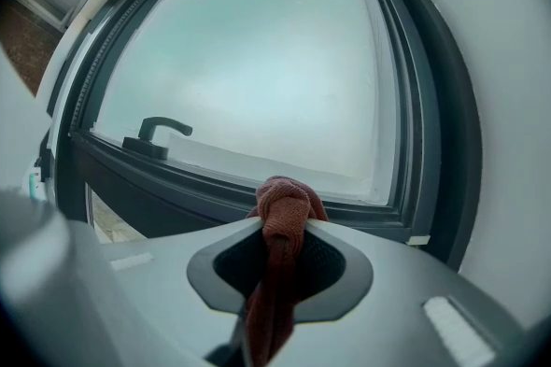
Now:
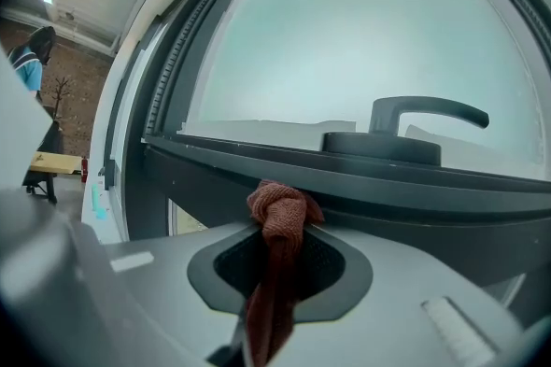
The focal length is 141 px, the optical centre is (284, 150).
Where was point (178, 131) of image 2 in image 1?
[91, 128]
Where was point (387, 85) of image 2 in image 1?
[169, 106]
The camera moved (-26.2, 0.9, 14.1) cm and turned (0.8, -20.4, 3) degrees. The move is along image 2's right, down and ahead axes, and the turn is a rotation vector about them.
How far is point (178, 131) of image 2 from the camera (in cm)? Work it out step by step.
In image 1: (91, 128)
Lens distortion: too large to triangulate
Estimated depth ≈ 28.6 cm
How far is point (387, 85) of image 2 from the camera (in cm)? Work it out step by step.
In image 1: (169, 106)
Lens distortion: too large to triangulate
Estimated depth ≈ 14.5 cm
